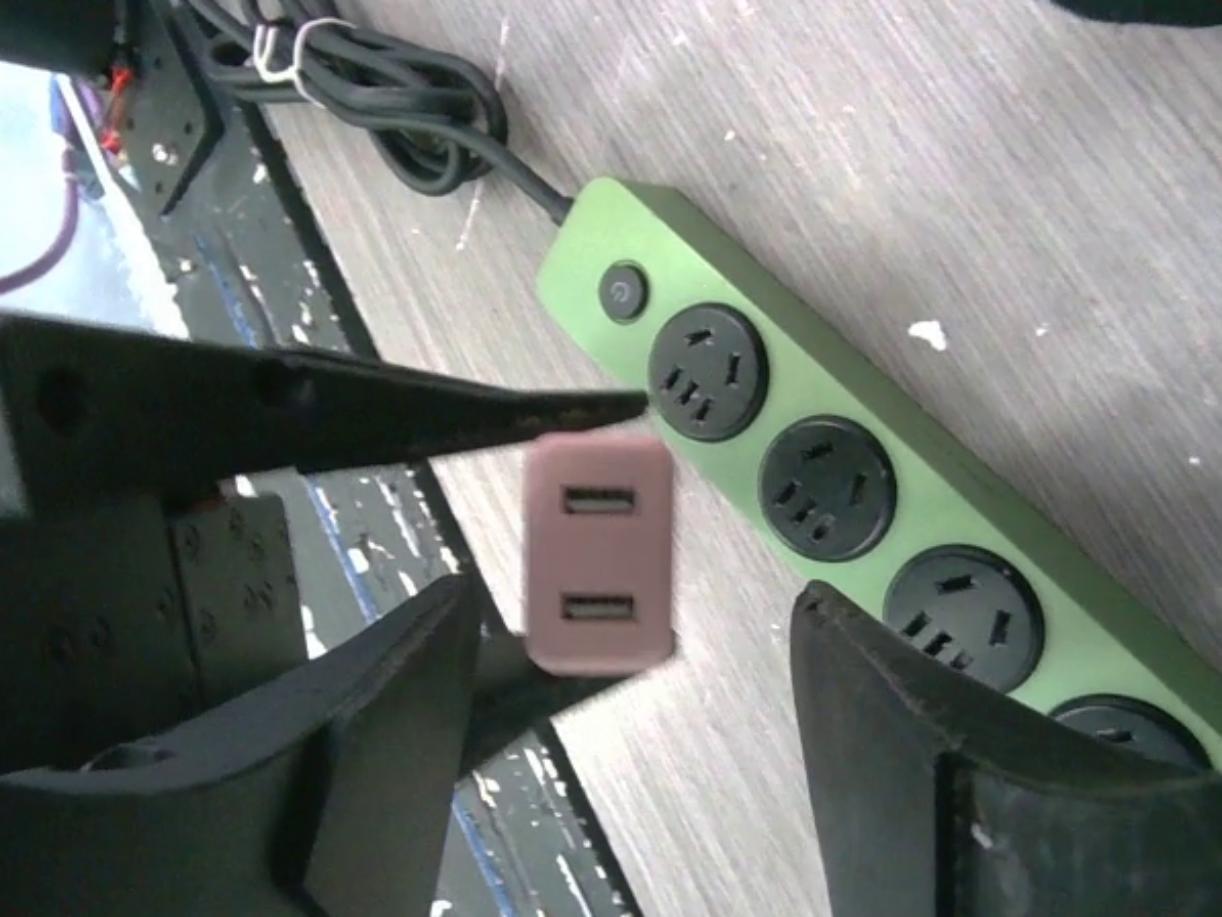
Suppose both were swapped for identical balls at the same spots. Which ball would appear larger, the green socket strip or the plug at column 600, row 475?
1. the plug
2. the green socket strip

1

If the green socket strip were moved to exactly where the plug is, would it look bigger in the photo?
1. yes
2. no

1

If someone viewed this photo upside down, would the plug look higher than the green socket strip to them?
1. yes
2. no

1

